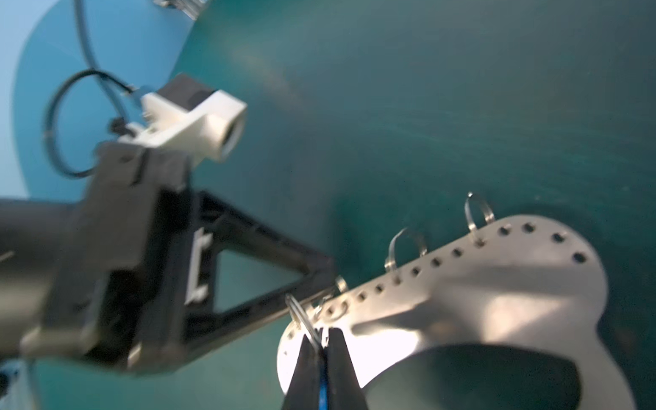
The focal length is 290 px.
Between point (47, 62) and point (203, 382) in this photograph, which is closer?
point (203, 382)

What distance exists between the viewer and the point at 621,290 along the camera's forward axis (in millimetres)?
109

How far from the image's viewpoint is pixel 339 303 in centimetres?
16.5

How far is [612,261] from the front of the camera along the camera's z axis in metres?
0.112

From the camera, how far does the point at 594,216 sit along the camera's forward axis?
0.118 metres

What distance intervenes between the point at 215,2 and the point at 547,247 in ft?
2.244

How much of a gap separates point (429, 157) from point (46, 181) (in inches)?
24.77

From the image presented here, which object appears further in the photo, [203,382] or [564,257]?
[203,382]

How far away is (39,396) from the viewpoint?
39.3 cm

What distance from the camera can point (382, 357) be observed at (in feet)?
0.482

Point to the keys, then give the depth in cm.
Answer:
(322,391), 7.6 cm

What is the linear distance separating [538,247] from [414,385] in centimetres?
7.9

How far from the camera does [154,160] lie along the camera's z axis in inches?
3.97

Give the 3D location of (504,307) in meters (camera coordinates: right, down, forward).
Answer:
(0.073, 0.039, 0.125)

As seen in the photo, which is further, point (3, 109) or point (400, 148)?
point (3, 109)

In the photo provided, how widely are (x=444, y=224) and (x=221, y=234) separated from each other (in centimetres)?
11.1

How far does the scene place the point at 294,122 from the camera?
0.842ft

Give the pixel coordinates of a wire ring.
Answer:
[300,312]

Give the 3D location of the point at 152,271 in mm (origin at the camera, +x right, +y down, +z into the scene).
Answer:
(-60, 21, 98)
